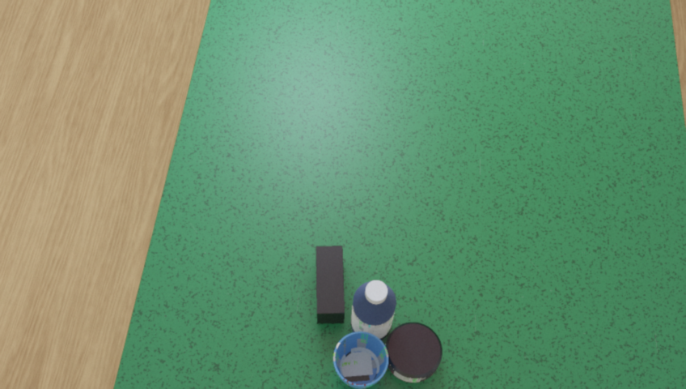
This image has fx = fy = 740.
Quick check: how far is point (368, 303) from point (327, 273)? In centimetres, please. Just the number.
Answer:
12.1
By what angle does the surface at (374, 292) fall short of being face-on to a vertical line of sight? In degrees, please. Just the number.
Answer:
0
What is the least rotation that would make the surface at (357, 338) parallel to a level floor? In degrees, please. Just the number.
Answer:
82
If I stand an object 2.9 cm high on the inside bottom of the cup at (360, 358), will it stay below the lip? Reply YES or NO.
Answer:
YES
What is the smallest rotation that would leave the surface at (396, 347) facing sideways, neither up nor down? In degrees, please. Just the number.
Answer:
90
